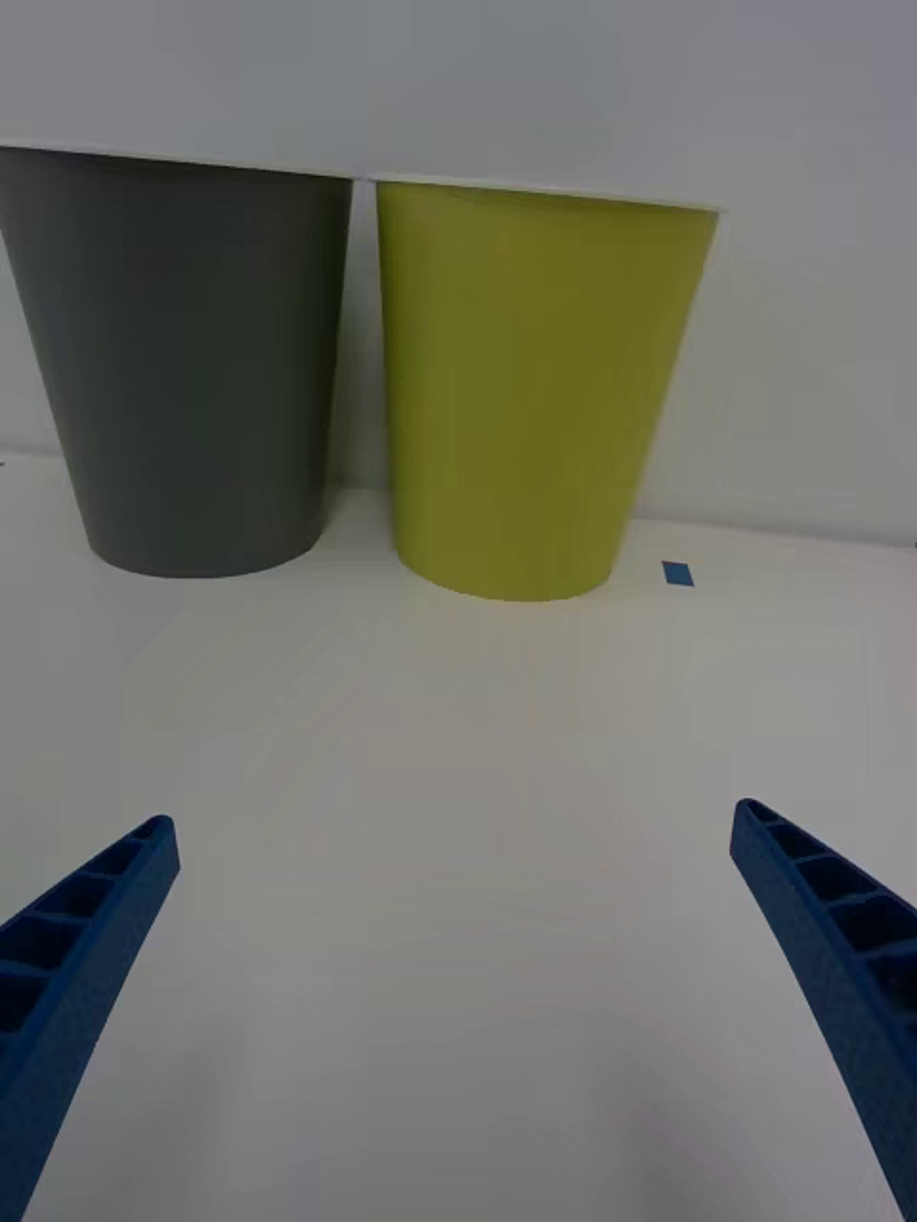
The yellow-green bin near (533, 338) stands 8.8 inches high.
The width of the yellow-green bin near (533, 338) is 6.5 inches.
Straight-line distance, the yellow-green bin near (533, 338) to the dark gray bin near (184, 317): 7.0 inches.
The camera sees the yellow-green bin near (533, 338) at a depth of 15.2 inches.
